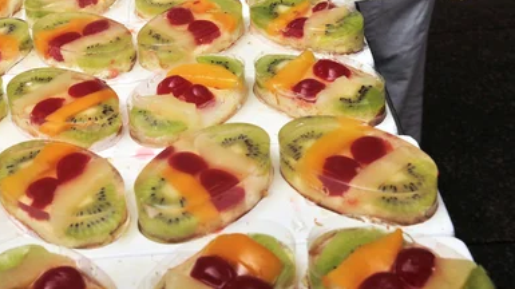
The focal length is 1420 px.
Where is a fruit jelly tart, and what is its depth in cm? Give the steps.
Location: (359, 170)
Opposite edges: (278, 141), (436, 198)
Span in pixels = sqrt((436 - 278)^2 + (198 - 141)^2) = 168 px
Real span: about 8.4 cm
Depth = focal length * real span / span in pixels = 1420 * 8.4 / 168 = 71.0 cm
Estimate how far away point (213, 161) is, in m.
0.724
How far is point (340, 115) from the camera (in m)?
0.761
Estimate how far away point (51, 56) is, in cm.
85.8
